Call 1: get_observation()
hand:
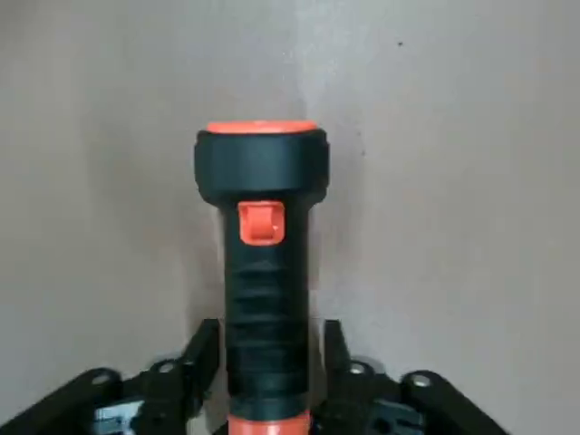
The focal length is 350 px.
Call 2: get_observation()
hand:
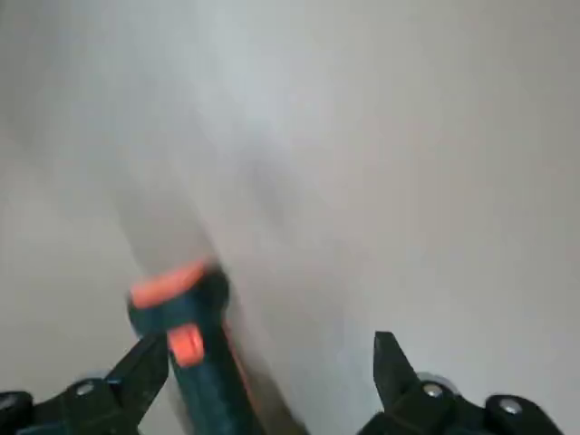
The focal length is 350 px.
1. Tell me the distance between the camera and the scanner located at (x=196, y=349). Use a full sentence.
The picture puts the scanner located at (x=196, y=349) at a depth of 17.8 centimetres.
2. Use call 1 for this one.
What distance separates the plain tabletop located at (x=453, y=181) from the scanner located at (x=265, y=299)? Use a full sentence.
A straight line from the plain tabletop located at (x=453, y=181) to the scanner located at (x=265, y=299) would be 12.0 centimetres long.
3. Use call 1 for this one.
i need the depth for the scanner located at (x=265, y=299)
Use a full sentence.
The scanner located at (x=265, y=299) is at a depth of 12.0 centimetres.
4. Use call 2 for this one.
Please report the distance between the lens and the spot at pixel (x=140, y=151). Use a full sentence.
Along the camera's viewing axis, the spot at pixel (x=140, y=151) is 23.9 centimetres out.
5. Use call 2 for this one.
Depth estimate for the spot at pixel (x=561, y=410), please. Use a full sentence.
The distance from the camera to the spot at pixel (x=561, y=410) is 26.3 centimetres.
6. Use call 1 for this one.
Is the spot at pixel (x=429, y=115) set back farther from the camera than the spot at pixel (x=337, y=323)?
yes
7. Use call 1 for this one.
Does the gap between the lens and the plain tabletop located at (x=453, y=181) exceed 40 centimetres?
no
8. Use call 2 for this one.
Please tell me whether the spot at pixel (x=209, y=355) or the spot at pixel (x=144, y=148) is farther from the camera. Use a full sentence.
For the spot at pixel (x=209, y=355) versus the spot at pixel (x=144, y=148), the deeper object is the spot at pixel (x=144, y=148).
